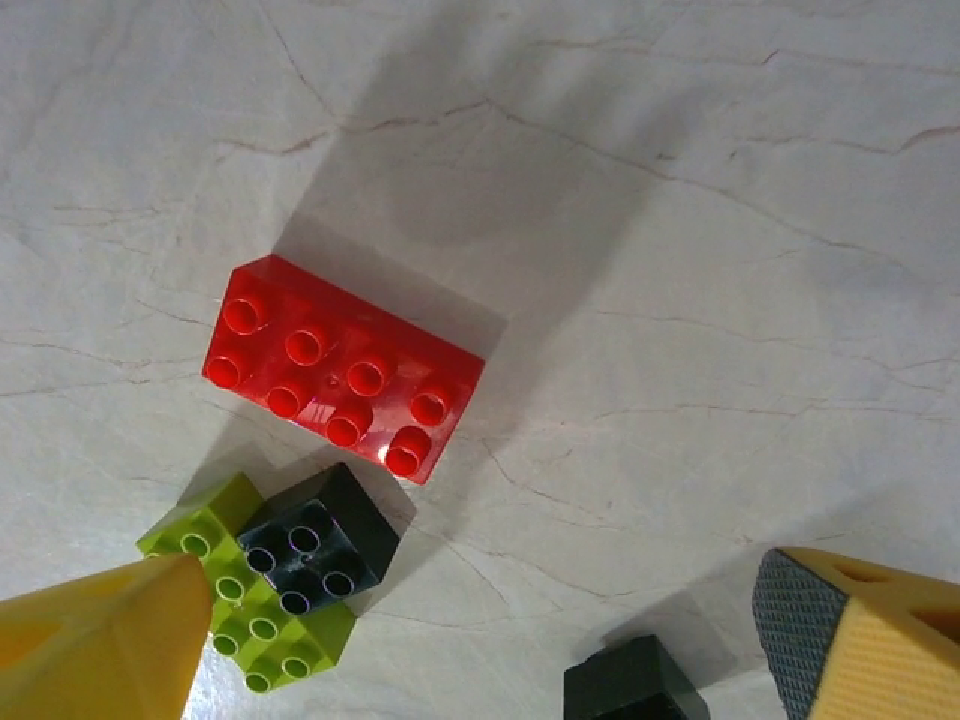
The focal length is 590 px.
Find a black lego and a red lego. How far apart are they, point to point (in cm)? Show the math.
Black lego: at (318, 540), depth ≈ 15.5 cm
Red lego: at (345, 368), depth ≈ 14.2 cm
Offset across the image ≈ 4.7 cm
Depth offset = 15.5 − 14.2 = 1.3 cm
Straight-line distance = √(offset across the image² + depth offset²) = √(4.7² + 1.3²) = 4.9 cm
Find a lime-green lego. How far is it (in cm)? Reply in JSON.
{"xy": [248, 608], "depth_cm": 17.3}
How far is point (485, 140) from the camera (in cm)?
13.7
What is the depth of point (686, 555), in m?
0.168
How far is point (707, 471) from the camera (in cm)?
15.8
